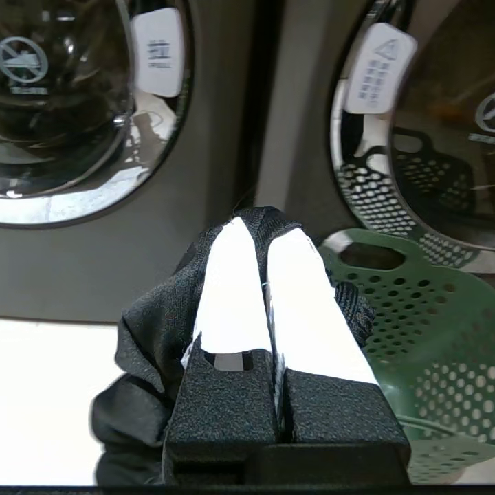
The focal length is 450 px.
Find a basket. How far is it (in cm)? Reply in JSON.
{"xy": [440, 344], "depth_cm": 75.7}
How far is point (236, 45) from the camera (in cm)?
51.6
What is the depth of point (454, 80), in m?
0.485
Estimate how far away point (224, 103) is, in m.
0.565
